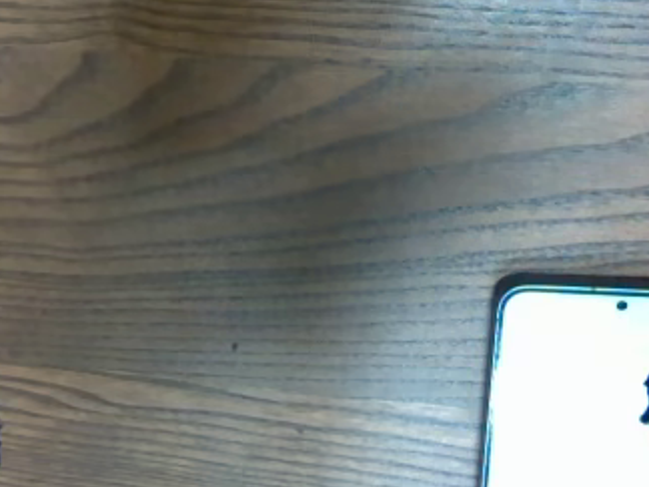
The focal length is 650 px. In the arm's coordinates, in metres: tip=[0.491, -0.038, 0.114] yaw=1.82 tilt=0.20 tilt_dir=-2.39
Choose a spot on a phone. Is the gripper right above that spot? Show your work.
Phone: at (583, 329)
Spot straight below the gripper: (343, 156)
Gap right in the image ~ 0.080 m
Gap up in the image ~ -0.055 m
Image right, in the arm's axes = (cos(yaw), sin(yaw)) = (cos(1.82), sin(1.82)) = (-0.247, 0.969)
Image up, in the arm's axes = (-sin(yaw), cos(yaw)) = (-0.969, -0.247)
Move = gap right * image right + gap up * image up = 0.080 * (-0.247, 0.969) + (-0.055) * (-0.969, -0.247) = (0.034, 0.091) m
Target = tip + move = (0.491, -0.038) + (0.034, 0.091) = (0.525, 0.053) m
Length of the move = sqrt(0.034**2 + 0.091**2) = 0.097 m
Lined up (within 0.02 m)? 0.097 >= 0.02, so no
